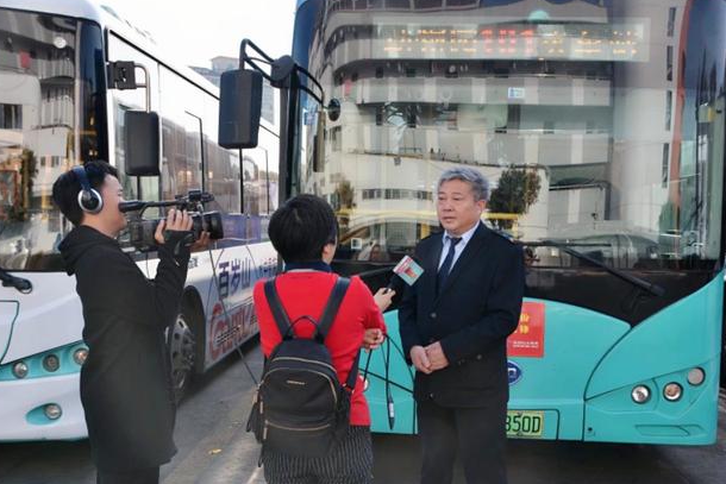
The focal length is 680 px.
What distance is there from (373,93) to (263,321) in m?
2.24

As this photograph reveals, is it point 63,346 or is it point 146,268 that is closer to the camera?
point 63,346

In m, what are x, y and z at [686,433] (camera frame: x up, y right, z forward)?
(-1.12, 1.89, 3.98)

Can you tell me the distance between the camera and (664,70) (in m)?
3.93

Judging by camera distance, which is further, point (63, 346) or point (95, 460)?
point (63, 346)

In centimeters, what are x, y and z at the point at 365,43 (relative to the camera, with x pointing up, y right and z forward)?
(119, 2, 410)

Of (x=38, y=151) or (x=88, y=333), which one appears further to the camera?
(x=38, y=151)

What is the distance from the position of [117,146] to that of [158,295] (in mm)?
2545

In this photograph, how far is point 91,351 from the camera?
2.42 metres

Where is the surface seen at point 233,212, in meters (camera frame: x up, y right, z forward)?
(0.33, -1.42, 7.53)

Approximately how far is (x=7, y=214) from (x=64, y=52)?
3.50 feet

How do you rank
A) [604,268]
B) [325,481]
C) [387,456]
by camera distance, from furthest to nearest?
[387,456]
[604,268]
[325,481]

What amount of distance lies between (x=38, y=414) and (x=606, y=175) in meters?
3.72

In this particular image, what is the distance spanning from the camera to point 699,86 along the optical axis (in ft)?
12.8

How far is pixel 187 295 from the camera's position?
19.9ft

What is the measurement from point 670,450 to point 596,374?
171 centimetres

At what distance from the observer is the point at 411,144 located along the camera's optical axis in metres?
4.11

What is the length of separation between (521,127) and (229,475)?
2.93 meters

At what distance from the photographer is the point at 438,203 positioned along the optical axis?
3.15 m

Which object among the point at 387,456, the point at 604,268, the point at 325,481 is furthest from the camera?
the point at 387,456

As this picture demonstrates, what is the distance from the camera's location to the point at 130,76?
462 centimetres

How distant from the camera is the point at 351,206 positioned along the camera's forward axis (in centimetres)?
417

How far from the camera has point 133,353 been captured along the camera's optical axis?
241 cm
